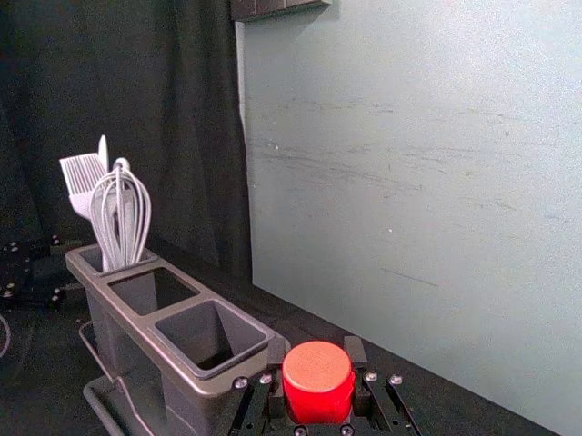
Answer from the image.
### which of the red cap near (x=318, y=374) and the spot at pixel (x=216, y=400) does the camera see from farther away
the spot at pixel (x=216, y=400)

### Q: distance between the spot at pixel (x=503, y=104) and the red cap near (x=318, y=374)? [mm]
about 589 millimeters

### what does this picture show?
a robot gripper with a red-topped object in front of a grey utensil caddy, with a dark curtain and a pale wall behind.

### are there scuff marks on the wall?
yes, quite a few

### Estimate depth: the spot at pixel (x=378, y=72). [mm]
about 681 millimeters

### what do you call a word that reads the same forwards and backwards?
it's called a palindrome, like 'level'.

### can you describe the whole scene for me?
a grey utensil holder with several compartments stands on a dark surface, with a whisk and other pale utensils in its far section. a gripper at the bottom of the view has something with a round red top between its fingers. behind it all are a black curtain and a scuffed pale wall.

